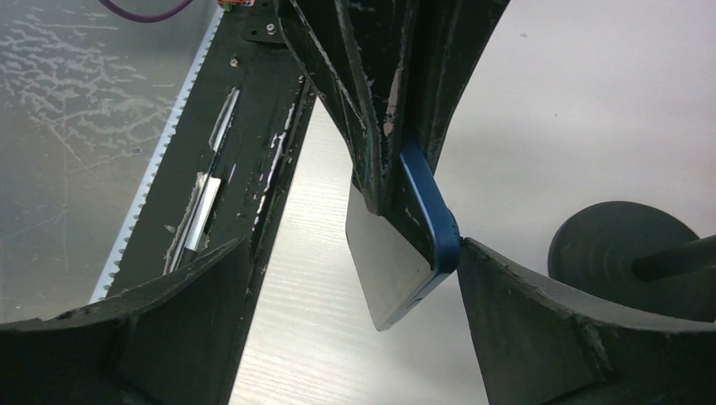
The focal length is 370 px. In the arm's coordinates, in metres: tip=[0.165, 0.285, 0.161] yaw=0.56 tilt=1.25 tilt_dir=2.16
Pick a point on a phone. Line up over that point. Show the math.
Phone: pixel (396, 266)
Spot straight below the gripper: (359, 262)
Error right in the picture ≈ 0.018 m
Error up in the picture ≈ -0.011 m
Picture right, in the arm's axes = (cos(yaw), sin(yaw)) = (cos(0.56), sin(0.56)) = (0.847, 0.531)
Picture up, in the arm's axes = (-sin(yaw), cos(yaw)) = (-0.531, 0.847)
Move = error right × picture right + error up × picture up = 0.018 × (0.847, 0.531) + (-0.011) × (-0.531, 0.847) = (0.021, 0.000) m
Goal = tip + move = (0.165, 0.285) + (0.021, 0.000) = (0.186, 0.285) m
Distance to move = √(0.021² + 0.000²) = 0.021 m
Lined up to begin with (within 0.02 m)? 0.021 ≥ 0.02, so no
